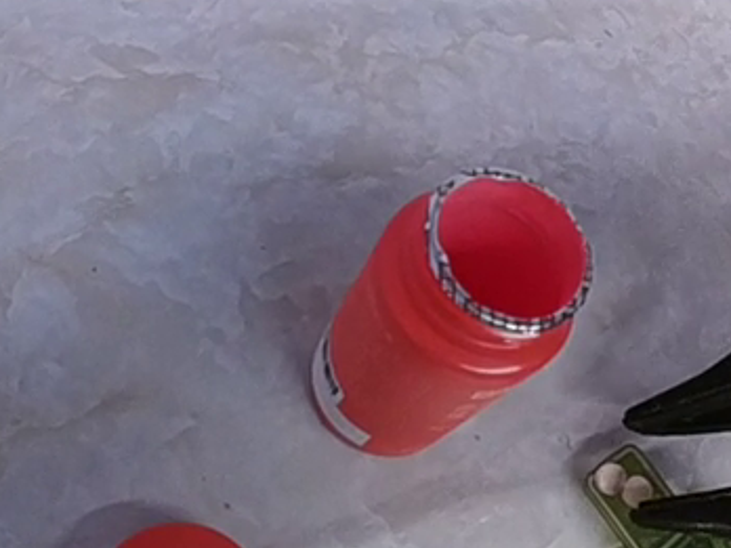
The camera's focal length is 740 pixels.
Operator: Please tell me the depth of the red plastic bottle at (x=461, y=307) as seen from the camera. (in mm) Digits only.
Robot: 155
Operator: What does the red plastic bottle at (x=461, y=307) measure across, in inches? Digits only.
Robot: 1.9
